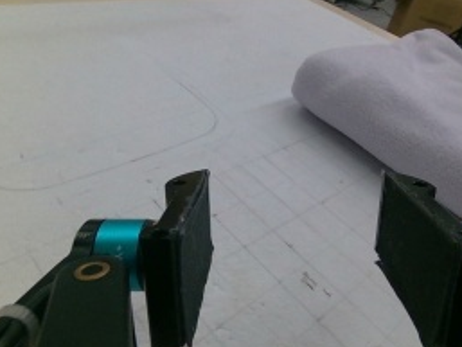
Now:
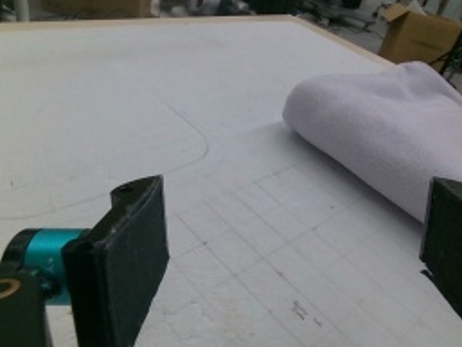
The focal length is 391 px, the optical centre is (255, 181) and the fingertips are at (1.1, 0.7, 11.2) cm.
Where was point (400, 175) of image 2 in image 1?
[413, 151]
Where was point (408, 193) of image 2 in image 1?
[421, 169]
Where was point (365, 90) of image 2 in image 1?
[377, 64]
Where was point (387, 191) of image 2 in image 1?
[398, 167]
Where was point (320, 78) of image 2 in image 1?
[331, 51]
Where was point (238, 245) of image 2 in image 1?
[247, 217]
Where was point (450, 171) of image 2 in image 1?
out of view
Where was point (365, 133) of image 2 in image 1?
[377, 109]
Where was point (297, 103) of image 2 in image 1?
[306, 78]
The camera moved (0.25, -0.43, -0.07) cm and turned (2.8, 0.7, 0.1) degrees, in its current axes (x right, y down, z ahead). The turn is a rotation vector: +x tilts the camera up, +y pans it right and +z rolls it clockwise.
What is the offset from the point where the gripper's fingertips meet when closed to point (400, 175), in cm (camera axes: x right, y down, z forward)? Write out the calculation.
In image 1: (413, 151)
Lens distortion: small
Without the rotation = (413, 151) rotated by (-2.8, -0.7, -0.1) degrees = (407, 170)
Parallax in x = 407 - 400 = 7 px, too small to triangulate
Depth by eye: about 23.6 cm
Right of the camera = (x - centre x) * depth / focal length = (400 - 255) * 23.6 / 391 = 8.8 cm
Down from the camera = (y - centre y) * depth / focal length = (175 - 181) * 23.6 / 391 = -0.4 cm
From the fingertips = (right, down, depth) - fingertips = (8.8, -0.4, 23.6) - (1.1, 0.7, 11.2) = (7.7, -1.1, 12.4) cm
Between the fingers? no
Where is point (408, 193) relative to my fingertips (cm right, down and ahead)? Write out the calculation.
In image 1: (421, 169)
Lens distortion: small
Without the rotation = (421, 169) rotated by (-2.8, -0.7, -0.1) degrees = (415, 188)
Parallax in x = 415 - 408 = 7 px, too small to triangulate
Depth by eye: about 23.4 cm
Right of the camera = (x - centre x) * depth / focal length = (408 - 255) * 23.4 / 391 = 9.2 cm
Down from the camera = (y - centre y) * depth / focal length = (193 - 181) * 23.4 / 391 = 0.7 cm
From the fingertips = (right, down, depth) - fingertips = (9.2, 0.7, 23.4) - (1.1, 0.7, 11.2) = (8.1, 0.0, 12.2) cm
Between the fingers? no
